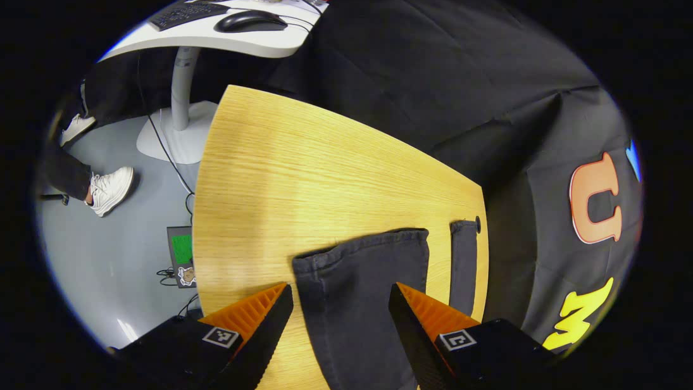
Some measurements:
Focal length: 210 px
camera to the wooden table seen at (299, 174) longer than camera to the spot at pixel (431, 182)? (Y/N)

N

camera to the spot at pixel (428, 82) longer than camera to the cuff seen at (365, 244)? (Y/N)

Y

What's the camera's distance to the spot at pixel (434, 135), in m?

approximately 0.711 meters

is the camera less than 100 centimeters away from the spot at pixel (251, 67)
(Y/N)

Y

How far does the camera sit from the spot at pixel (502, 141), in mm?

approximately 590 millimeters

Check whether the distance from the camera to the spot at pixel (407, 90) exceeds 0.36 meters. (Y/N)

Y

